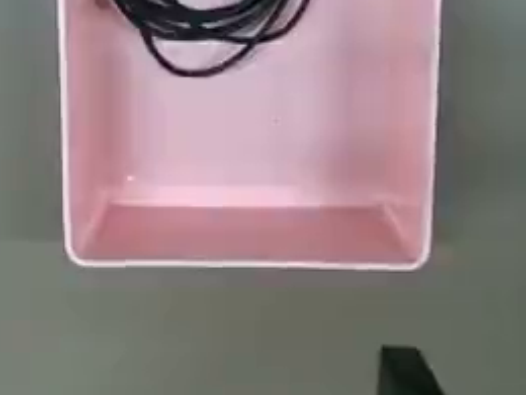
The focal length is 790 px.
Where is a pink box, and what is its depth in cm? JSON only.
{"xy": [292, 159], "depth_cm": 61.1}
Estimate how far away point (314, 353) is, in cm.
64.1
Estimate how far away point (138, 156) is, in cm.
61.6
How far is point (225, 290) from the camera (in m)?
0.634
